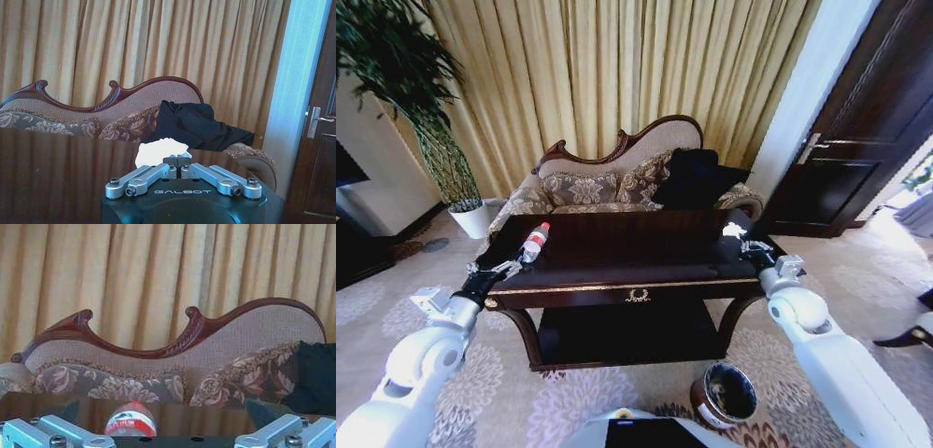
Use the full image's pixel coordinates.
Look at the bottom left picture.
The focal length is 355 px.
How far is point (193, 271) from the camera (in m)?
2.36
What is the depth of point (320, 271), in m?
2.53
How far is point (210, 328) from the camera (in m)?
1.92
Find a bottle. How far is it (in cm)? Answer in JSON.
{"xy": [130, 420], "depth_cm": 40.8}
